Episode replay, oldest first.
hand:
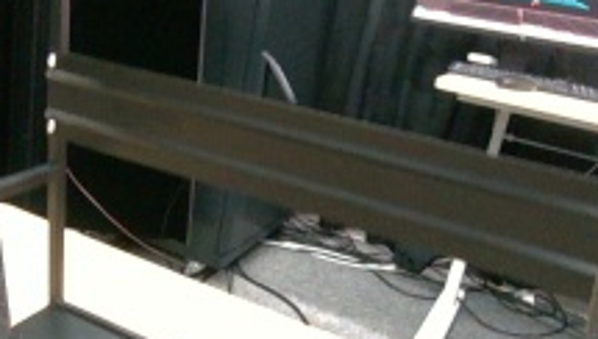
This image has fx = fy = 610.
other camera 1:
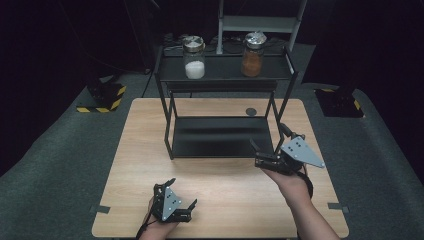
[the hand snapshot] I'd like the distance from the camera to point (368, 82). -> approx. 223 cm
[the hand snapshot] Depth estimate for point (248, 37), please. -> approx. 167 cm
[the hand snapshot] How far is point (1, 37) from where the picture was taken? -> approx. 142 cm
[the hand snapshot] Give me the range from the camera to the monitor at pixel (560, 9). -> approx. 178 cm
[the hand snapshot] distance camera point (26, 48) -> approx. 144 cm
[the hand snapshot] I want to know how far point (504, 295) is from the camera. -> approx. 227 cm
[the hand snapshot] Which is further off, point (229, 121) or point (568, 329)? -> point (568, 329)
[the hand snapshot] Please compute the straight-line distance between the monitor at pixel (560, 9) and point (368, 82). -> approx. 67 cm
